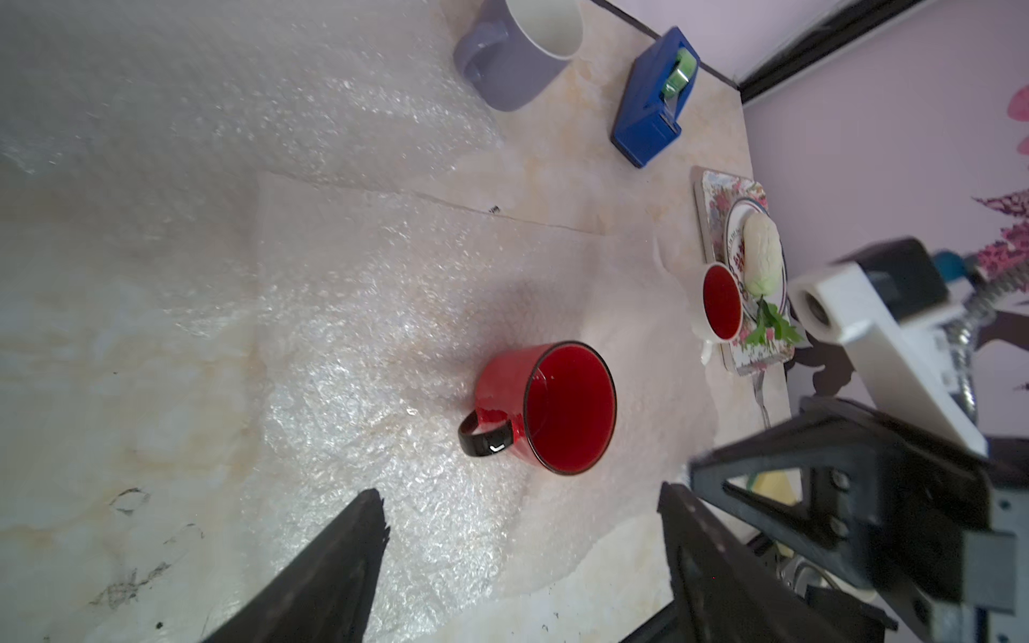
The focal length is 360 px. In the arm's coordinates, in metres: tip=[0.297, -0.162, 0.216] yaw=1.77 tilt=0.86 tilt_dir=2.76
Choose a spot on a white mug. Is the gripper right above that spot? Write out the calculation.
White mug: at (721, 302)
Going straight down, the gripper lands at: (368, 440)
Gap right in the picture ≈ 0.372 m
Gap up in the picture ≈ 0.130 m
Picture right, in the arm's axes = (cos(yaw), sin(yaw)) = (cos(1.77), sin(1.77)) = (-0.198, 0.980)
Picture up, in the arm's axes = (-sin(yaw), cos(yaw)) = (-0.980, -0.198)
Move = gap right · picture right + gap up · picture up = 0.372 · (-0.198, 0.980) + 0.130 · (-0.980, -0.198) = (-0.201, 0.339) m
Target = tip + move = (0.297, -0.162) + (-0.201, 0.339) = (0.096, 0.177) m
Length of the move = √((-0.201)² + 0.339²) = 0.394 m
Lined up (within 0.02 m)? 0.394 ≥ 0.02, so no
